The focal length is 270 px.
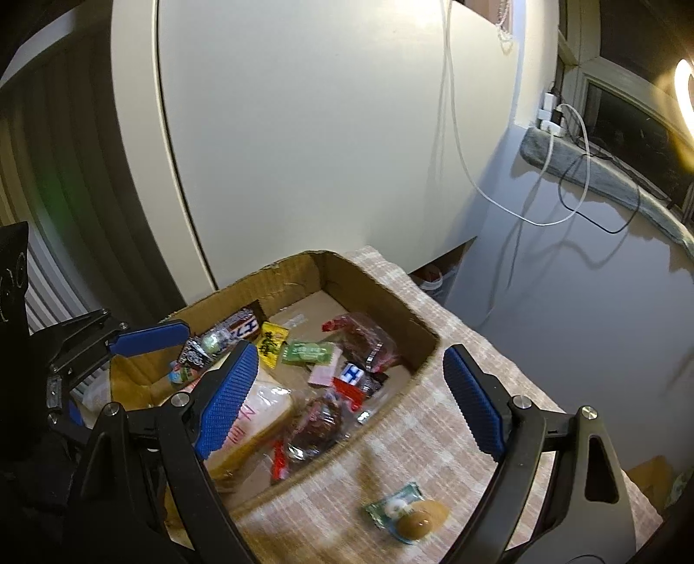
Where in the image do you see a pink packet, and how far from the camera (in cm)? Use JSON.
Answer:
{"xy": [323, 374], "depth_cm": 22.6}

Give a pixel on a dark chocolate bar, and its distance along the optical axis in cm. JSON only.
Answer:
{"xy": [230, 330], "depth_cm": 22.7}

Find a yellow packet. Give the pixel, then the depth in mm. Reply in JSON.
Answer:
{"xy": [272, 343], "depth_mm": 248}

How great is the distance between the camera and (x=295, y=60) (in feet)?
0.610

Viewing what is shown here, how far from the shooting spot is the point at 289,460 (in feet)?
0.479

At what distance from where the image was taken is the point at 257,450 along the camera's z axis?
0.169 meters

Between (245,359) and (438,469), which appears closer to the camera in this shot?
(245,359)

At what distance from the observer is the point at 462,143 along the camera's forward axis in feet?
1.301

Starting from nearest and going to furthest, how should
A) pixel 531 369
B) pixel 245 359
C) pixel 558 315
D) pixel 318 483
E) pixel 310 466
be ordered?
pixel 245 359 < pixel 310 466 < pixel 318 483 < pixel 558 315 < pixel 531 369

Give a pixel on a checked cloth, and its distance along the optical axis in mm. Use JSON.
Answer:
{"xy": [438, 438], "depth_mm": 190}

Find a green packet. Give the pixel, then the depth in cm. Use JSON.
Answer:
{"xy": [309, 352], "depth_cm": 23.9}

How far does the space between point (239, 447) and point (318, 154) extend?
0.282 metres

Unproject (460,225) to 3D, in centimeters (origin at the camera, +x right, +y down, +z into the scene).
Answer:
(25.2, -10.9, 55.9)

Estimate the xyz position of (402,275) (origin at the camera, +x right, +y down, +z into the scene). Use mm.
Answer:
(70, 2, 339)

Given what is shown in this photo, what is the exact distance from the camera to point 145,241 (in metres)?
0.300

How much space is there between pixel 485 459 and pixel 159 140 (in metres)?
0.386

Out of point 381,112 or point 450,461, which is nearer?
point 450,461

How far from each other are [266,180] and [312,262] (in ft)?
0.331

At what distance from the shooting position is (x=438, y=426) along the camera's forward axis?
0.199m

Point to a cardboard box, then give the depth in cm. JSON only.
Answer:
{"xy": [378, 286], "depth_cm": 24.4}

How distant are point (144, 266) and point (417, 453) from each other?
1.387 ft

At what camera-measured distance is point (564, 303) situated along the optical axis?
1.590 ft

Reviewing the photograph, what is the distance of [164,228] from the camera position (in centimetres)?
20.1
